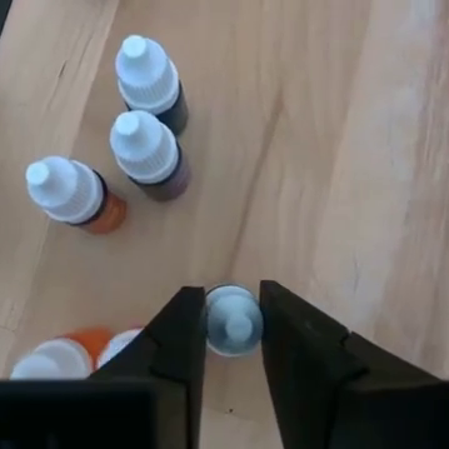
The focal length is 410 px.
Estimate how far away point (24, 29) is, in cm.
16.1
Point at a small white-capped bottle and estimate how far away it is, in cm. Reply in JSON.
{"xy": [149, 83], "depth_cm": 10.8}
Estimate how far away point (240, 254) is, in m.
0.138
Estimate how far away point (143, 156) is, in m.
0.107
